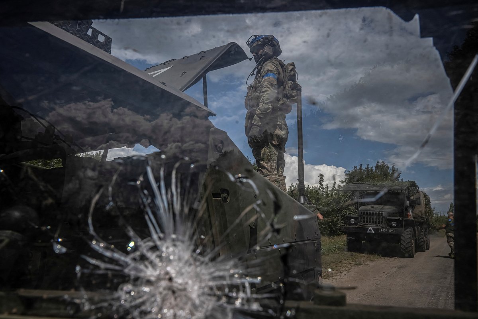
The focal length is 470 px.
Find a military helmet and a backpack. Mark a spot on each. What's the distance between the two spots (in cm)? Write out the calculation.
Military helmet: pixel (264, 44), depth ≈ 448.2 cm
Backpack: pixel (288, 87), depth ≈ 461.8 cm
Difference in the image plane ≈ 45.7 cm
Depth difference = 461.8 - 448.2 = 13.6 cm
Straight-line distance = √(difference in the image plane² + depth difference²) = √(45.7² + 13.6²) = 47.7 cm
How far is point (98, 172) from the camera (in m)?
5.07
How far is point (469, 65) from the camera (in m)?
4.03
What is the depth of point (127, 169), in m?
4.67
